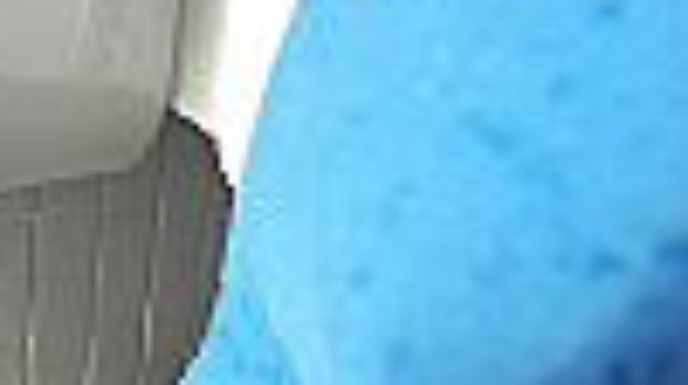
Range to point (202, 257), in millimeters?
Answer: 893 millimeters
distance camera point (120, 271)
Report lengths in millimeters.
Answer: 805 millimeters
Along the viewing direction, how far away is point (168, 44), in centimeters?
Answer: 54.0 centimeters
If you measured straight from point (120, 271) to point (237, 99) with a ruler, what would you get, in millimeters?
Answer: 471 millimeters
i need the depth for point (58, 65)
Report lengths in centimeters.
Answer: 48.5 centimeters
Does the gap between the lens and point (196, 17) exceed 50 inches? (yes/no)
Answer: No
